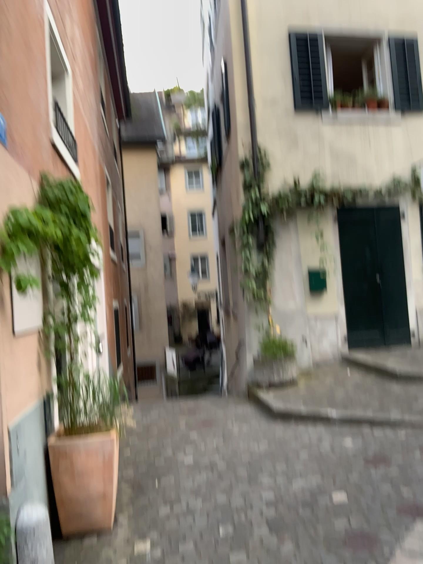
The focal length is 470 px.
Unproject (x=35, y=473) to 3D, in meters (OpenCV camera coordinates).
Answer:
(-0.96, 1.05, 2.56)

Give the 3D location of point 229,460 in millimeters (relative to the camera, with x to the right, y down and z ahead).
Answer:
(138, 1479, 3885)

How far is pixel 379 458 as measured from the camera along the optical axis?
11.4ft

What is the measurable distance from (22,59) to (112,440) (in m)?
2.63

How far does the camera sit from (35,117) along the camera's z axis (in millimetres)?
3393

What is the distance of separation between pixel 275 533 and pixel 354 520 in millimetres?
460

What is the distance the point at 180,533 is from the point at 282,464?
1080 mm

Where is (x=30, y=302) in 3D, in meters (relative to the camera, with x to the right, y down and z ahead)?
(-1.03, 0.12, 2.69)

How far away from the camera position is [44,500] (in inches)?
109

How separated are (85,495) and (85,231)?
176cm

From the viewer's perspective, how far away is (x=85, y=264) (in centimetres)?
337

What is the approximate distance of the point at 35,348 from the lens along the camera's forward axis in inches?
110

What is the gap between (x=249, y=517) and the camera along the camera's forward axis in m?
2.88

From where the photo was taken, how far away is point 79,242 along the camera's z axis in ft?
10.8

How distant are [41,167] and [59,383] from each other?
5.07ft

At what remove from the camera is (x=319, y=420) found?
4.62 meters

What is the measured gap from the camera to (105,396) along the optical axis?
10.3 ft
